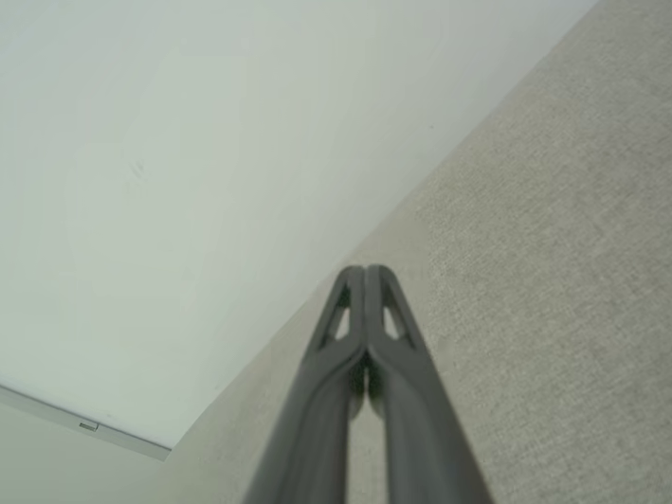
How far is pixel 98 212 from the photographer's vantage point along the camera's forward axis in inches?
29.03

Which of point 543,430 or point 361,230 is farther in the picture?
point 361,230

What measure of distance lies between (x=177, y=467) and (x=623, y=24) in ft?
2.284

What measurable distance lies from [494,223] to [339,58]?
375mm

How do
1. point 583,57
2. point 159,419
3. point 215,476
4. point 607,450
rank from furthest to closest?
point 159,419 → point 215,476 → point 583,57 → point 607,450

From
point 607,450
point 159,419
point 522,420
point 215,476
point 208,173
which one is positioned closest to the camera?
point 607,450

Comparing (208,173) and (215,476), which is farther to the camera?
(208,173)

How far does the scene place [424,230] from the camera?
378 mm

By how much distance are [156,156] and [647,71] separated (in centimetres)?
60.5

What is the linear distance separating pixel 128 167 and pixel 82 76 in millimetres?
132

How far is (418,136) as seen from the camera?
2.067 ft

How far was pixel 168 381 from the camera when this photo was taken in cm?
96.7

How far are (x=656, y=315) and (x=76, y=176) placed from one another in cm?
74.6

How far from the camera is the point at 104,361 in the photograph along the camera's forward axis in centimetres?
94.4

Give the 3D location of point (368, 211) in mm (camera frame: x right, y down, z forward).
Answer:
(49, -62, 702)

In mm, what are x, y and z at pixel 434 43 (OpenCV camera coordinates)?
(121, -257, 562)

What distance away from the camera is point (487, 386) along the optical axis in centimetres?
22.7

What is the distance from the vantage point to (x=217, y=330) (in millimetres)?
871

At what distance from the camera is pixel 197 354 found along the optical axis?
0.916m

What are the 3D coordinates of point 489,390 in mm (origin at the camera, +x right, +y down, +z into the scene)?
(76, 68, 225)

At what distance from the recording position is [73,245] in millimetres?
778

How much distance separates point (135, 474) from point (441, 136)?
39.66 inches
